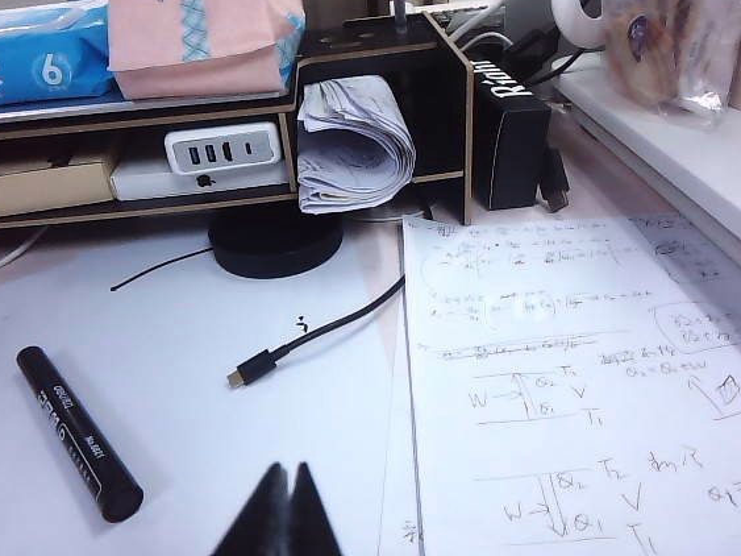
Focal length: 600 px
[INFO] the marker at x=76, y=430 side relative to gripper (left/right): left
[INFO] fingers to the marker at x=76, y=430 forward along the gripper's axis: 13 cm
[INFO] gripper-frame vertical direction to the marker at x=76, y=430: down
